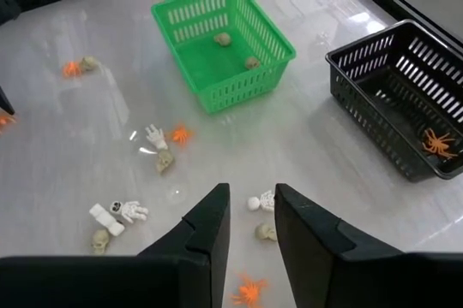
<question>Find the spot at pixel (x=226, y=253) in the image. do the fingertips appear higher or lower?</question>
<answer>The fingertips are higher in the image.</answer>
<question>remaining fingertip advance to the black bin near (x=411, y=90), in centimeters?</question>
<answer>That'd be 22.2 cm.</answer>
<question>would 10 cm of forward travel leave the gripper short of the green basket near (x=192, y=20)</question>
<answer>Yes.</answer>
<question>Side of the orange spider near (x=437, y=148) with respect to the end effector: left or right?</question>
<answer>Pretty sure it's right.</answer>
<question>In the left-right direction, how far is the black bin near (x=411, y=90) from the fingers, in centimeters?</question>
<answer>It's 19.2 cm right.</answer>
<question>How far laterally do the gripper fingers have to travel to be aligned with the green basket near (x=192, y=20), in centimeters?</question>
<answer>It comes to 6.1 cm left.</answer>
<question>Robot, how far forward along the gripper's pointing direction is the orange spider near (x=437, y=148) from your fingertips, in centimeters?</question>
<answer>Close to 16.3 cm.</answer>
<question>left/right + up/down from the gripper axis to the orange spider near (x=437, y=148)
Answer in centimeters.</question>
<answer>It's 19.4 cm right and 3.7 cm down in the gripper's frame.</answer>
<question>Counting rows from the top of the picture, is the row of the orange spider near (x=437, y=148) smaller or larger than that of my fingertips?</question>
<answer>The row number is smaller for the orange spider near (x=437, y=148).</answer>
